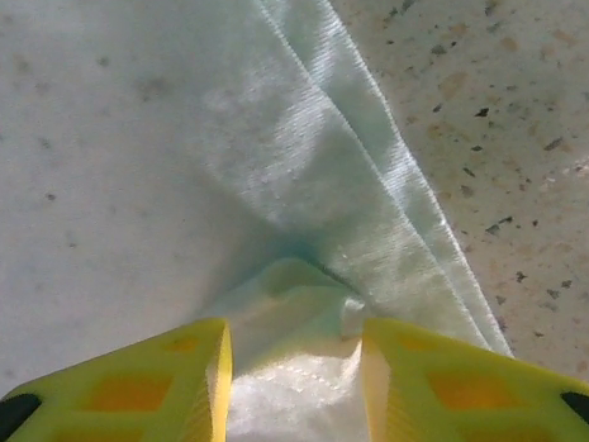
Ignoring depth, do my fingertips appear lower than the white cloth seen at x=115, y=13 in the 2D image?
yes
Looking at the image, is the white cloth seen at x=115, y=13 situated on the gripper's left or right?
left
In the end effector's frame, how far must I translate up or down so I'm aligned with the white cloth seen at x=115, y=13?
up 55 millimeters
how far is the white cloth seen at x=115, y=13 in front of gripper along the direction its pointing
approximately 31 millimeters
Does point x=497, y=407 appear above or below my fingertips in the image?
below
